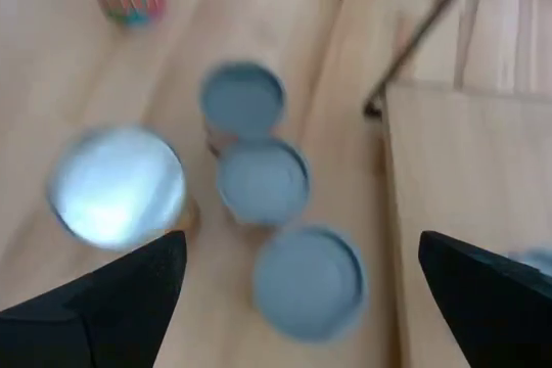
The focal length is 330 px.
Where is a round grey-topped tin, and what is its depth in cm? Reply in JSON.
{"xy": [117, 185], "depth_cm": 17.1}
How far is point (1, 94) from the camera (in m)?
0.274
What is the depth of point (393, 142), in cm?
26.2
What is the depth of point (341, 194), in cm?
29.1
